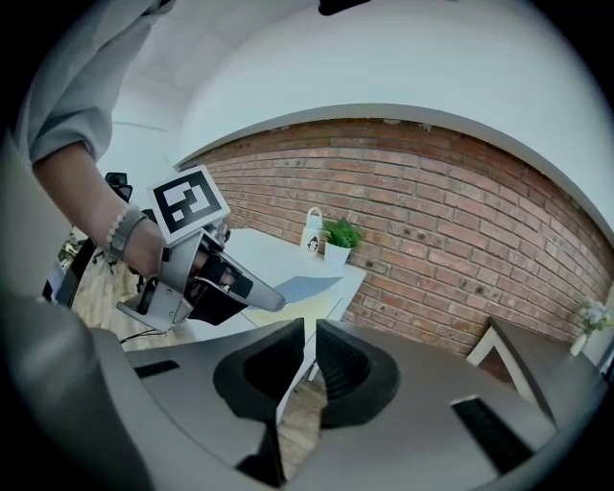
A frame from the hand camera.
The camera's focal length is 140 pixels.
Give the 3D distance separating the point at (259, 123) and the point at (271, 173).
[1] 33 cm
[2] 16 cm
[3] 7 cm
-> [1]
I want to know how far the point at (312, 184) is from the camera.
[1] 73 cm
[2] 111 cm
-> [1]
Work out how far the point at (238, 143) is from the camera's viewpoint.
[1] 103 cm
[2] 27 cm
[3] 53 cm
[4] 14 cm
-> [1]
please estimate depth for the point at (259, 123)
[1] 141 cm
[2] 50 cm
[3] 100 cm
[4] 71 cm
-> [4]
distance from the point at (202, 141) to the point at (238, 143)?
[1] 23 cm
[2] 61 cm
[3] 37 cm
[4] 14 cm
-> [2]
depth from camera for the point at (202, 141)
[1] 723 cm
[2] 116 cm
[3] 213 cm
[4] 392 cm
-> [2]
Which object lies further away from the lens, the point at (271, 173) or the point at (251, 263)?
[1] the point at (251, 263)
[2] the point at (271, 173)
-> [2]
